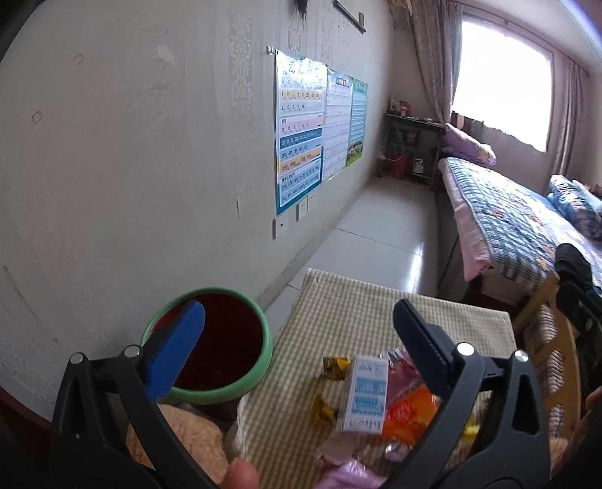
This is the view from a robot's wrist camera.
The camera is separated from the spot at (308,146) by 0.910m.
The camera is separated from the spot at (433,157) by 2.175m.
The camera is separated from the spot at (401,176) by 2.402m.
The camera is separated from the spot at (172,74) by 0.319m.
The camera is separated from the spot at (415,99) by 2.119m.
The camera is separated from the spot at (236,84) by 0.474m.
